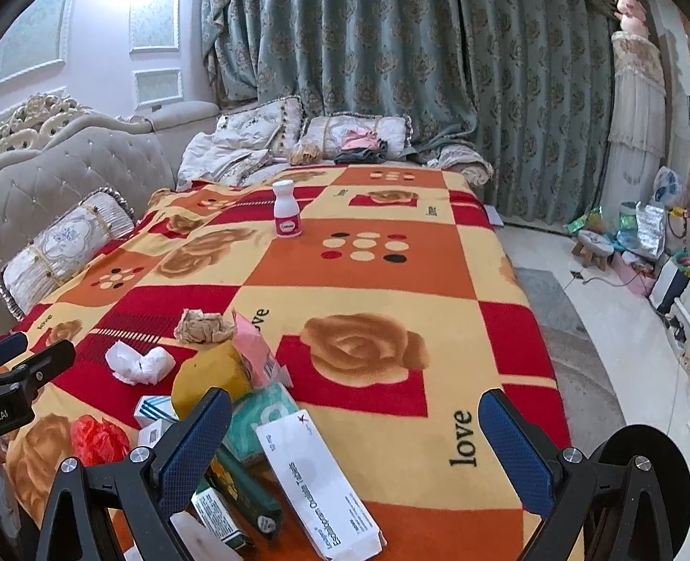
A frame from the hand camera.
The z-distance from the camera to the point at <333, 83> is 63 in.
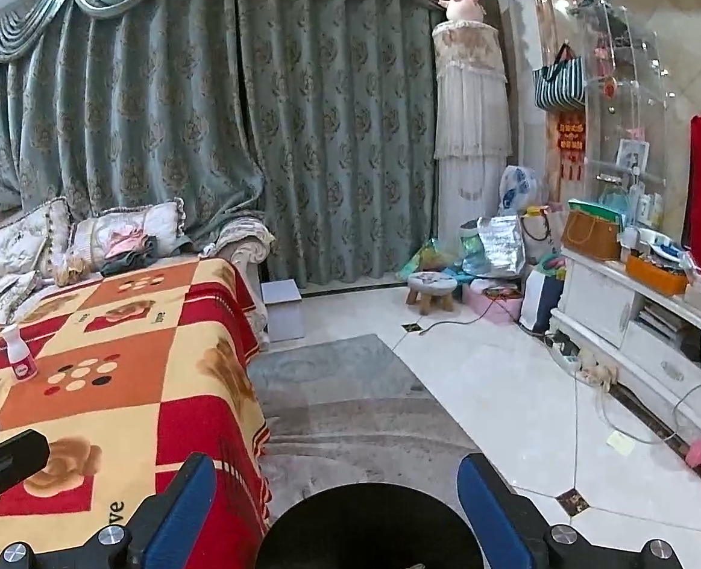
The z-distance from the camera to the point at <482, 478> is 4 in.
